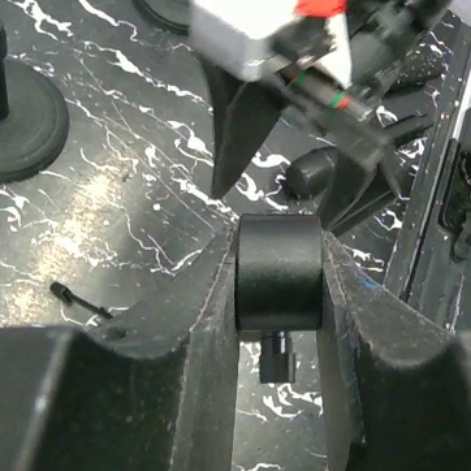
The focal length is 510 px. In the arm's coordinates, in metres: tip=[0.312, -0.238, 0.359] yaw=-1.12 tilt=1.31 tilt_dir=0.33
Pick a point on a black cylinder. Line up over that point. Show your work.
Black cylinder: pixel (279, 284)
Going straight down, the gripper lands at: (279, 240)
Error right in the picture ≈ -0.010 m
Error up in the picture ≈ -0.018 m
Picture right, in the arm's axes = (cos(yaw), sin(yaw)) = (cos(-1.12), sin(-1.12)) = (0.436, -0.900)
Picture up, in the arm's axes = (-sin(yaw), cos(yaw)) = (0.900, 0.436)
Move = error right × picture right + error up × picture up = -0.010 × (0.436, -0.900) + (-0.018) × (0.900, 0.436) = (-0.021, 0.001) m
Target = tip + move = (0.312, -0.238) + (-0.021, 0.001) = (0.291, -0.237) m
Distance to move = √((-0.021)² + 0.001²) = 0.021 m
Lined up before the move (within 0.02 m)? 0.021 ≥ 0.02, so no
